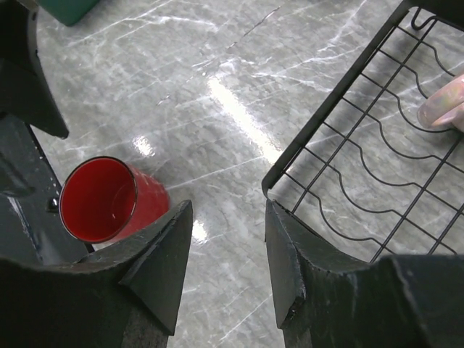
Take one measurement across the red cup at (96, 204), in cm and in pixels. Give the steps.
True span ≈ 9.5 cm
Endpoints: (63, 223), (147, 175)
Span in pixels = sqrt((147 - 63)^2 + (223 - 175)^2) = 97 px
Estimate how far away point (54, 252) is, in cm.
37.2
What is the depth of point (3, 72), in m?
0.24
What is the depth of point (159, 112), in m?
0.39
